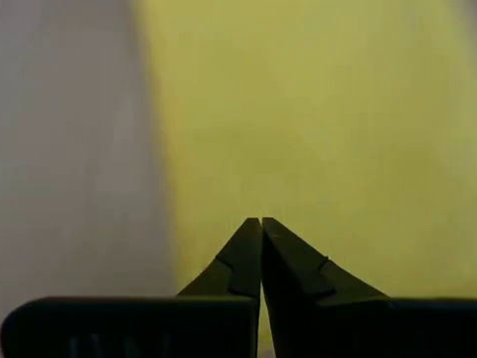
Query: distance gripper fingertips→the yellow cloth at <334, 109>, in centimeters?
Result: roughly 7.9 centimeters
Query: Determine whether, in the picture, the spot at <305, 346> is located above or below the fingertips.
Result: below
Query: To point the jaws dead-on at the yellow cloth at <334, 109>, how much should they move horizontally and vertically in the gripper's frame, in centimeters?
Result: right by 4.0 centimeters / up by 3.6 centimeters
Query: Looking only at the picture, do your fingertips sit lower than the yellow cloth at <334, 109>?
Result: yes
